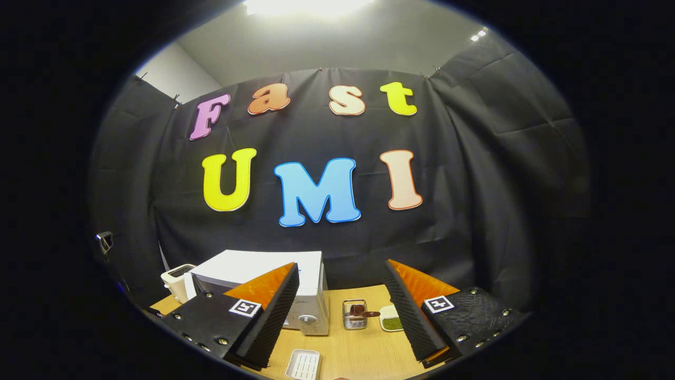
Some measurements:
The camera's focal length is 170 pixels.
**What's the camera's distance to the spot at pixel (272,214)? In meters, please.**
~0.700 meters

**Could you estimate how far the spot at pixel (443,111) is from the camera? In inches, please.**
~28.8 inches

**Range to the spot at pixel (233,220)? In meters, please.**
~0.666 meters

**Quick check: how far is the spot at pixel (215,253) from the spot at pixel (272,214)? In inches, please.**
~16.1 inches

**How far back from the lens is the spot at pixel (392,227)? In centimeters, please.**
~73.5 centimeters

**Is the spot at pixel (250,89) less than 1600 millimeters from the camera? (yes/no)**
yes

